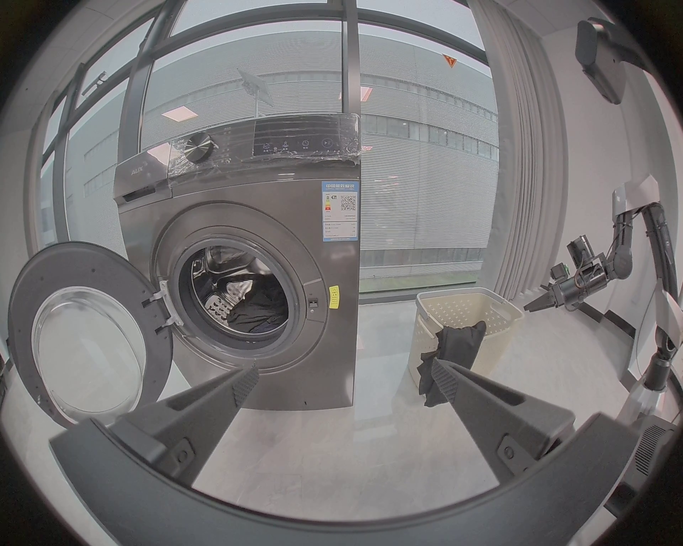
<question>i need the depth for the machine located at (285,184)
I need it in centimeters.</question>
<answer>Approx. 30 centimeters</answer>
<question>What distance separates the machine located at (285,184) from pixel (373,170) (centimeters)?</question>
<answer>Approx. 87 centimeters</answer>
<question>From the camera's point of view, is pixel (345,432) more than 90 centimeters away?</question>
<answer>No</answer>
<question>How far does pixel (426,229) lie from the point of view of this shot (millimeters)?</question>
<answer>Approx. 1161 millimeters</answer>
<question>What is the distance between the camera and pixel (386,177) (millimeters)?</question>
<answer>Approx. 1008 millimeters</answer>
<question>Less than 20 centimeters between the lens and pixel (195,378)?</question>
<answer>No</answer>
